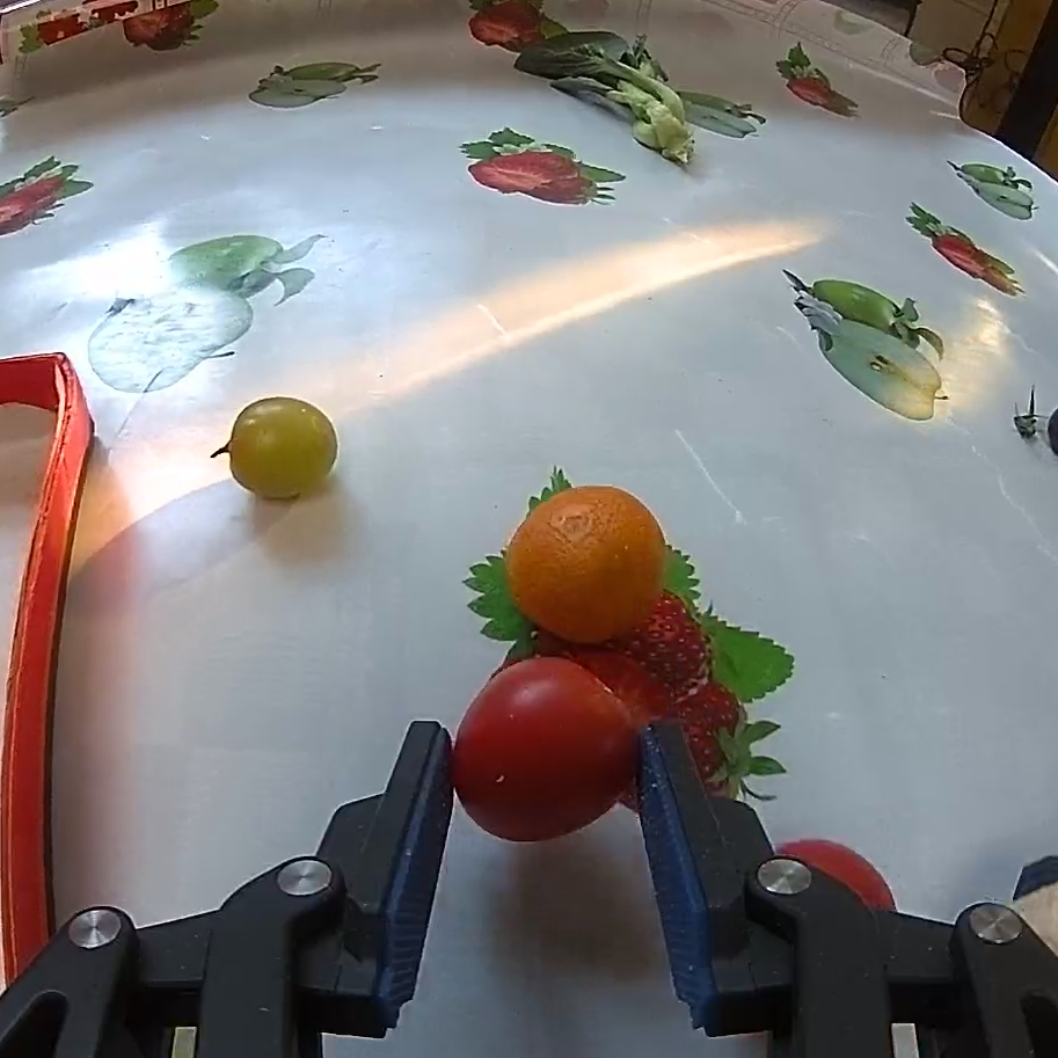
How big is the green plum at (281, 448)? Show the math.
Actual size ≈ 2.7 cm
Opposite edges: (256, 498), (306, 402)
Apparent size = sqrt((306 - 256)^2 + (498 - 402)^2) = 108 px
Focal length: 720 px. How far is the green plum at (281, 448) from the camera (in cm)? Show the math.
Depth = focal length * actual size / apparent size = 720 * 2.7 / 108 = 18.0 cm
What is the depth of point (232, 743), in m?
0.140
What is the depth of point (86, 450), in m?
0.168
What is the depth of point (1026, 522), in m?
0.218
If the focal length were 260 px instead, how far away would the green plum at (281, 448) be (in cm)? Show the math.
Depth = focal length * actual size / apparent size = 260 * 2.7 / 108 = 6.5 cm
